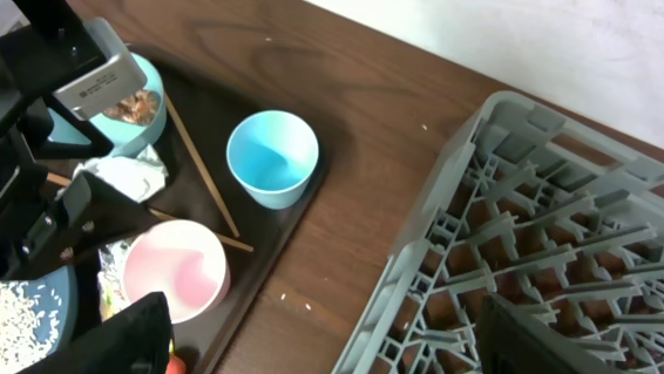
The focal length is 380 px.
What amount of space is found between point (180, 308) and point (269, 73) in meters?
0.278

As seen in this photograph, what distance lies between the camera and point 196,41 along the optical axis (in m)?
0.458

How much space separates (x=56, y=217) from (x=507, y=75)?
465 millimetres

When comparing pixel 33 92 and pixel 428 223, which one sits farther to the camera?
pixel 428 223

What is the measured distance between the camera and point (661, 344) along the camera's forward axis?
354mm

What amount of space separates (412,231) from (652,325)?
0.238 meters

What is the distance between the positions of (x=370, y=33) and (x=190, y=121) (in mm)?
246

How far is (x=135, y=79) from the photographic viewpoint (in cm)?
20.8

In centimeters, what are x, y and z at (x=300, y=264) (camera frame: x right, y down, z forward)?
(-3.1, 7.6, 37.7)

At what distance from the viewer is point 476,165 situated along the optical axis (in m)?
0.407

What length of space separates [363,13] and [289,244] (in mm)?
298

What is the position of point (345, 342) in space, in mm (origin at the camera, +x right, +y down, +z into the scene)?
(13, 146, 356)

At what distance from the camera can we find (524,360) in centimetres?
7.2

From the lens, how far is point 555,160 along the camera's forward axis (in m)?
0.374

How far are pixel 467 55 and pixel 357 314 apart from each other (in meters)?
0.326

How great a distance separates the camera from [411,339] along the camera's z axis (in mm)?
347

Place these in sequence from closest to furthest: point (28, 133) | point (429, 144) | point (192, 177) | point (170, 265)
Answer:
point (28, 133), point (170, 265), point (192, 177), point (429, 144)

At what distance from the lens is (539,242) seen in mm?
386

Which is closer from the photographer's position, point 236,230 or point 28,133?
point 28,133

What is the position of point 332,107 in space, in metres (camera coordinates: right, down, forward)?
(0.001, -0.092, 0.440)

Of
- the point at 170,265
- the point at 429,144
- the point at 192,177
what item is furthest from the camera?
the point at 429,144

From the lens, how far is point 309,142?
337 millimetres

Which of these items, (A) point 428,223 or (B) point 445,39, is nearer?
(A) point 428,223
